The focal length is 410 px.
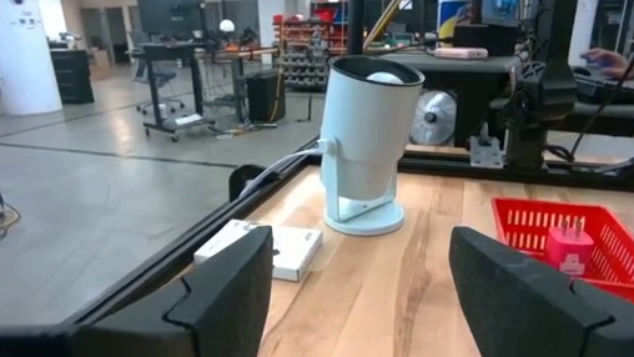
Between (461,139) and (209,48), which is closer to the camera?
(461,139)

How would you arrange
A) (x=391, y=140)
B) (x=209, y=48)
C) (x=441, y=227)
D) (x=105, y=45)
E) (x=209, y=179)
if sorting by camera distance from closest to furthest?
1. (x=391, y=140)
2. (x=441, y=227)
3. (x=209, y=179)
4. (x=209, y=48)
5. (x=105, y=45)

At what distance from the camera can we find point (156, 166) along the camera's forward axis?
3275 millimetres

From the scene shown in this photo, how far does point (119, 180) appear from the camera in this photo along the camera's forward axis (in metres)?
3.03

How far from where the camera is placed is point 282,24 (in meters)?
4.69

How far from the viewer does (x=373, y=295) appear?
372mm

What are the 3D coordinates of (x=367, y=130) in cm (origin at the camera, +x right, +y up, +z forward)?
(5.4, 5.1, 42.9)

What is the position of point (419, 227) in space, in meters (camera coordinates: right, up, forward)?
(0.126, -0.060, 0.493)

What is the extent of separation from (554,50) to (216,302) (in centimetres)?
61.6

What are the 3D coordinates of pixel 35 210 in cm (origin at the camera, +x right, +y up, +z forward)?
(-177.5, -20.0, 257.6)

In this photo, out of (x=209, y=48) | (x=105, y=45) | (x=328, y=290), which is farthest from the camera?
(x=105, y=45)

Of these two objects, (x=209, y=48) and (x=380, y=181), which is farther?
(x=209, y=48)

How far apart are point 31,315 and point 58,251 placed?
0.52 m

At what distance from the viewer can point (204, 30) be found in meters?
3.89

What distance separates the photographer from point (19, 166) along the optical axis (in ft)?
11.05

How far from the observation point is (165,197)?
270.2cm

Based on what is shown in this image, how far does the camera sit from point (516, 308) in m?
0.07

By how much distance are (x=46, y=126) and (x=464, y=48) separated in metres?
4.96

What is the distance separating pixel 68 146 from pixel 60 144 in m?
0.17

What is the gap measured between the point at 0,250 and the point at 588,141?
261.4 cm

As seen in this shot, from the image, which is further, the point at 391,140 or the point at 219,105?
the point at 219,105

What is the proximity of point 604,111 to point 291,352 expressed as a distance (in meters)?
0.87

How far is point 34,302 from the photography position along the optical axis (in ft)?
5.63
